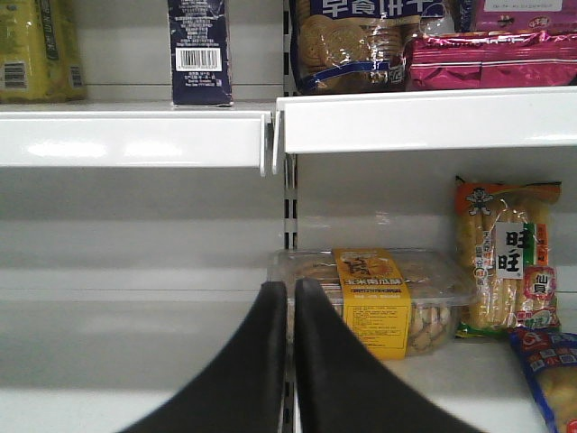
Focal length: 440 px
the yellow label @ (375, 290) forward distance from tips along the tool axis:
33 cm.
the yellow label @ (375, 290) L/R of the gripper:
Right.
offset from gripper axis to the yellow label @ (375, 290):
10 cm to the right and 20 cm down.
